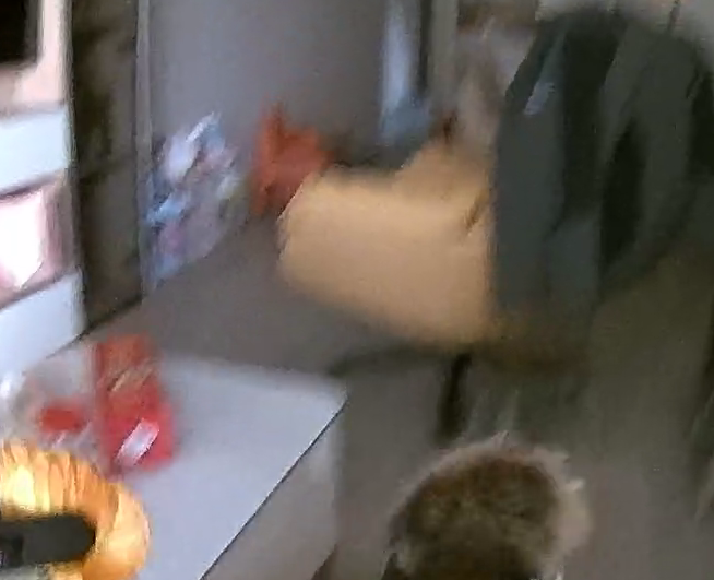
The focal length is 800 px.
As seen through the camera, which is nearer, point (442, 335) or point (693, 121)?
point (693, 121)

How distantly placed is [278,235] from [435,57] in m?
2.857

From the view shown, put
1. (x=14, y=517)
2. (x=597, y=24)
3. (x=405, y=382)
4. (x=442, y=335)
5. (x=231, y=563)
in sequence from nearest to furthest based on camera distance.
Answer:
(x=14, y=517) → (x=231, y=563) → (x=597, y=24) → (x=442, y=335) → (x=405, y=382)

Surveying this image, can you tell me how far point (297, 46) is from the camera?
4339 millimetres

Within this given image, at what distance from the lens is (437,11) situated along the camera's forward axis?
592.9 cm

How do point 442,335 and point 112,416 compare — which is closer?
point 112,416

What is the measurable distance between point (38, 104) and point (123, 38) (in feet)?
1.620

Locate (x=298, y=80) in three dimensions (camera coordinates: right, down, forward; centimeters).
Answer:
(-33.8, -116.5, 443.0)

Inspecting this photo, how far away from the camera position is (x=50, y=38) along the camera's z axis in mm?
2327

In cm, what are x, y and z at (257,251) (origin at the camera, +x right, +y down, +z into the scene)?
(-44.1, -17.1, 358.1)

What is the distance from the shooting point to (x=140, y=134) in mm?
2875

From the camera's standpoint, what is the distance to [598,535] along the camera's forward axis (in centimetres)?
158.4

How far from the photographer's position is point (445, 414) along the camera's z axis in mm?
2048

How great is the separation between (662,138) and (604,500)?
82.0cm

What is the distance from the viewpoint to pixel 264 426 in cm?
120.4

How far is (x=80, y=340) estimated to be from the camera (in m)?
2.587

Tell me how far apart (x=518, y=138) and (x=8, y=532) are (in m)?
1.557

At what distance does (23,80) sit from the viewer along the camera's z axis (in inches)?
91.42

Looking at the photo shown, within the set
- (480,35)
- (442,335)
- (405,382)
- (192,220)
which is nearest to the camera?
(442,335)

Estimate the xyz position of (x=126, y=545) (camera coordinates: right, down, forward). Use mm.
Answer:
(-76, 80, 247)

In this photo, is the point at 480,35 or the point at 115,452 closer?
the point at 115,452

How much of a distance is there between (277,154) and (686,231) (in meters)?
2.694

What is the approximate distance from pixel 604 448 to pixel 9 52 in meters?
2.006
